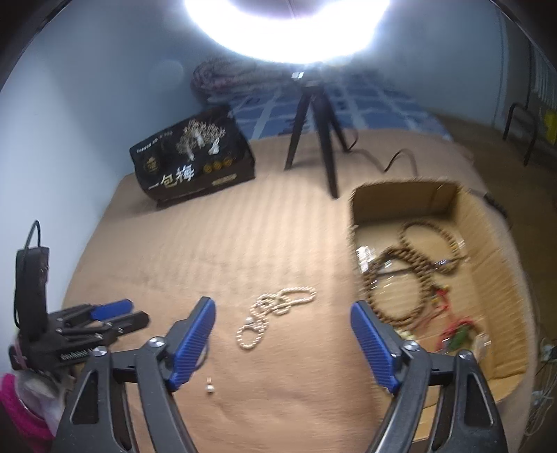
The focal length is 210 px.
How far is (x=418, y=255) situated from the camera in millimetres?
213

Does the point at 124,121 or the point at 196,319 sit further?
the point at 124,121

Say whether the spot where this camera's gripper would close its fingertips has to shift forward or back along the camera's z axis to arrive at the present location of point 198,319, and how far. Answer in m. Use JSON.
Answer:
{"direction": "back", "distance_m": 0.039}

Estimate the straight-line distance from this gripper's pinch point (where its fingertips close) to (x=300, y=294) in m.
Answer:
0.12

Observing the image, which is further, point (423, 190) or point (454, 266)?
point (423, 190)

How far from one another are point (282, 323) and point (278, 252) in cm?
9.6

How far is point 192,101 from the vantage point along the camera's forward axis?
0.87 meters

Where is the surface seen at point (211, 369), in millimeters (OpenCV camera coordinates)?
(-80, 148, 207)

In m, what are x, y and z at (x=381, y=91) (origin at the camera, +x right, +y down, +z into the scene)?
(0.409, -0.610, 0.643)

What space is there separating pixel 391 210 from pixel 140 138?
0.85 m

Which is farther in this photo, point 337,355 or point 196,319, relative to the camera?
point 337,355

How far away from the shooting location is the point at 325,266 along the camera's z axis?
256 millimetres

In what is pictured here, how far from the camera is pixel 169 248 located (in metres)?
0.34

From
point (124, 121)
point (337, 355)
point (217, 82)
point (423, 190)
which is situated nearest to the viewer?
point (337, 355)

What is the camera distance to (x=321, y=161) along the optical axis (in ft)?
1.27

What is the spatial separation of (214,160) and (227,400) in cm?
37.0

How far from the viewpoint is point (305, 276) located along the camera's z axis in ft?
0.83

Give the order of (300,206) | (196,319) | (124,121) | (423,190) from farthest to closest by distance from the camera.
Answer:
(124,121), (300,206), (423,190), (196,319)

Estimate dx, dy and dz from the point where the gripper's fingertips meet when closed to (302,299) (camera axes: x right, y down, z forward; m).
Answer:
(0.024, 0.029, 0.108)

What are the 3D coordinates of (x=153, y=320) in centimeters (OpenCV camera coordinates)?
(-18.8, 11.6, 26.2)

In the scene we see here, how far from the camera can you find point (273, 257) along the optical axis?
0.922ft

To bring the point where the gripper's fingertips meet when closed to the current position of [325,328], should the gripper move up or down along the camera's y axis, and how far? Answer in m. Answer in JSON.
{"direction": "down", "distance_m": 0.056}

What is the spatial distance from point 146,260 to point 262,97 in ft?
2.74

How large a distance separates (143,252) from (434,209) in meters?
0.50

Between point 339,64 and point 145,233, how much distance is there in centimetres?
121.6

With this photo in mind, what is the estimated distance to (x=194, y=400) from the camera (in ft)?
0.61

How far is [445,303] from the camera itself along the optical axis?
0.600 feet
